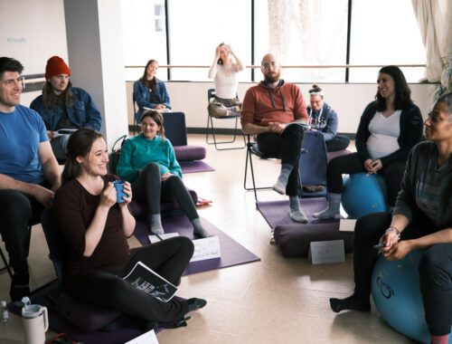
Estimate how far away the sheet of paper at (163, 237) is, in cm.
374.1
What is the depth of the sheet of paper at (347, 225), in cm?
343.3
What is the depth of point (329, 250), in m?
3.332
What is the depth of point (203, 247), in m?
3.393
